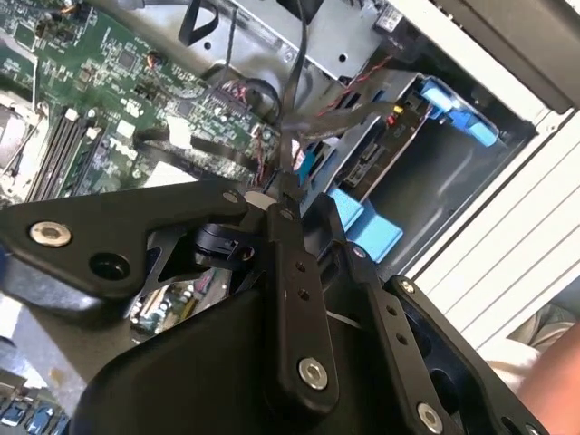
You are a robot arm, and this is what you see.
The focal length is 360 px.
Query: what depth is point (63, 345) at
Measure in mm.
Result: 61mm
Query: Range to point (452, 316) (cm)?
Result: 44.0cm
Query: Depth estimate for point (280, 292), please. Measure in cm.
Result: 8.0cm
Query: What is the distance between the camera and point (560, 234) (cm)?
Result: 39.8cm
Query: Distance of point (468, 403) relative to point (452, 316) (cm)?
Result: 39.6cm
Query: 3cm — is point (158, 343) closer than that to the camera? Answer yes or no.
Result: No
